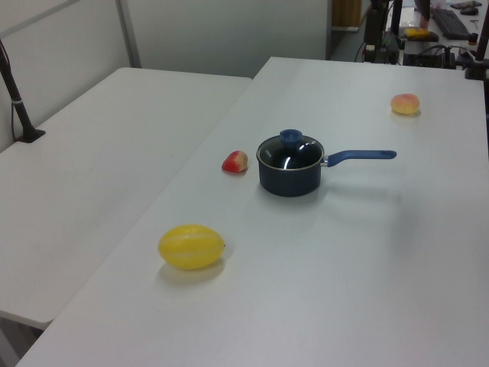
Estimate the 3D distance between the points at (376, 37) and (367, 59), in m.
0.053
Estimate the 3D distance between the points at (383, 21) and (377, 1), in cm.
4.1
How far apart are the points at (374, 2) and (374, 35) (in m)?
0.117
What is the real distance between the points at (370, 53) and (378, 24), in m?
0.063
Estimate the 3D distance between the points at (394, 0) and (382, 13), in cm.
3.1
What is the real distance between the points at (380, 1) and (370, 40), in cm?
7.3
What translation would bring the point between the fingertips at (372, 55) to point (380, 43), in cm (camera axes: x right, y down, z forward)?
2.5, -3.3, 2.3
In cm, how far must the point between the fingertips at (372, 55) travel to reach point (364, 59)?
5.0
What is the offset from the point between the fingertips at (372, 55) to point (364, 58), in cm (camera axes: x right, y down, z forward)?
-2.7, 1.7, -4.0
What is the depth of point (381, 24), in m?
0.922
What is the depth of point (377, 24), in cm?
89.0
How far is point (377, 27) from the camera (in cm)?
89.1
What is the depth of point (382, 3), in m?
0.898
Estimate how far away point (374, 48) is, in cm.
92.9
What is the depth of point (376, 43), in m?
0.904
